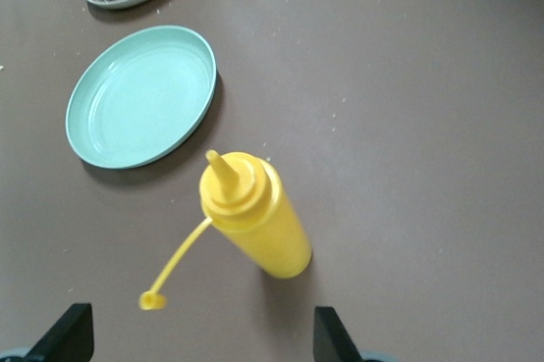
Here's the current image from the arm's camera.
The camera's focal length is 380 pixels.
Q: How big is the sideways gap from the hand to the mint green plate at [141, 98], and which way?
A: 9.7 cm to the left
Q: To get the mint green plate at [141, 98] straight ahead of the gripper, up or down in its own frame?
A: up
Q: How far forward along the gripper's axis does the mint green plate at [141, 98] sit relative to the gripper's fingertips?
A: ~31.7 cm
